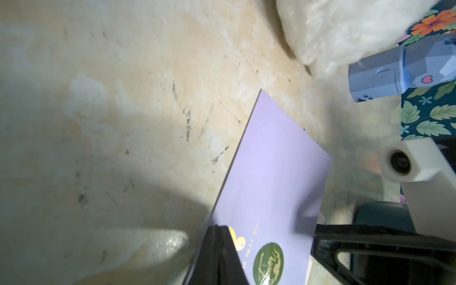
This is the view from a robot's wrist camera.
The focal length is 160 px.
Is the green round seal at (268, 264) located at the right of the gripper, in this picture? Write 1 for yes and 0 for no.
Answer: 1
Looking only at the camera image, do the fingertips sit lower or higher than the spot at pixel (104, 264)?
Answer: higher
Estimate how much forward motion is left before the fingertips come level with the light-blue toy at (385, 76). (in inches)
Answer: 6.6 inches
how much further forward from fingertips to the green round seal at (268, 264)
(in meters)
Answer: 0.009 meters
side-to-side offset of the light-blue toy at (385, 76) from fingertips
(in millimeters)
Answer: 223 millimeters to the right
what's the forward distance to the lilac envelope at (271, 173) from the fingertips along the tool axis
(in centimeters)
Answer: 4.3 centimeters
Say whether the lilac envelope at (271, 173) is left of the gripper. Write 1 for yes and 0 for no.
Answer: 0
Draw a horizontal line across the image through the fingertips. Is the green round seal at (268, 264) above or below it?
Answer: below
